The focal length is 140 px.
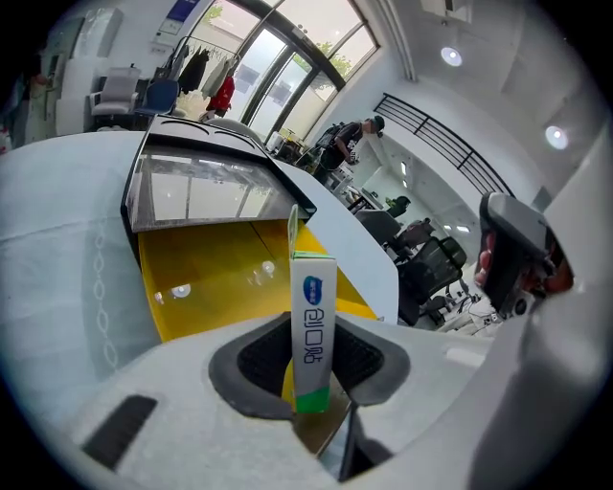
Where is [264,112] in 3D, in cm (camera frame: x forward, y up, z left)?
(268.3, 306.5, 98.7)

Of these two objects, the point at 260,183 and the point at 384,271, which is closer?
the point at 260,183

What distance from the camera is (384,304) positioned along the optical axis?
1.001 ft

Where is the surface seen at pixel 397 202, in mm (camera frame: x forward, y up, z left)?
(2102, 640, -1499)

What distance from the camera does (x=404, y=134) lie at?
3189 millimetres

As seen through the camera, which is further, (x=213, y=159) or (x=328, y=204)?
(x=328, y=204)

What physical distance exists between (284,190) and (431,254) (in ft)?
5.235

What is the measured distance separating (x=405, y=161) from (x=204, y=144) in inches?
241.15

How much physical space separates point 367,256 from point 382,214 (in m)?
0.882

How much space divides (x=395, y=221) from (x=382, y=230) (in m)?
0.136

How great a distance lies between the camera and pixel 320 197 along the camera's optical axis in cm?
56.7

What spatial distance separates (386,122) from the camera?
3409 mm

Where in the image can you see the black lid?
(206, 182)

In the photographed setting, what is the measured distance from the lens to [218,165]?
0.169 metres

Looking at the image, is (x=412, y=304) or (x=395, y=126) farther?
(x=395, y=126)

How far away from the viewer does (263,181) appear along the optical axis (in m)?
0.217

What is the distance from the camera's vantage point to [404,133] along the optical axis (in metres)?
3.182

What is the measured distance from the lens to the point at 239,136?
25.9cm
